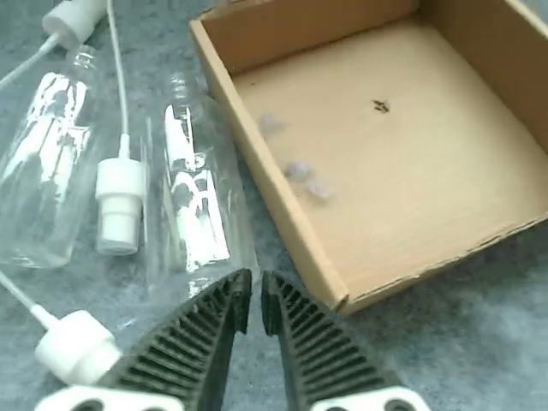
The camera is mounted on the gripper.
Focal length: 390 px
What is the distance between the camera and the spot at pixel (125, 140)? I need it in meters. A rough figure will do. 0.20 meters
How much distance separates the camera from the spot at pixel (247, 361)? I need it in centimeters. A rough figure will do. 16 centimeters
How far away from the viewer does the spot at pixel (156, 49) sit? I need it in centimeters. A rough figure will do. 23 centimeters
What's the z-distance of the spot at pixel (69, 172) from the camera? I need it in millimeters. 193 millimeters
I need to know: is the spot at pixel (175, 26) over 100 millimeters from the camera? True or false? true
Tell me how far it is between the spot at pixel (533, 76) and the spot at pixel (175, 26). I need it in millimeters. 202 millimeters
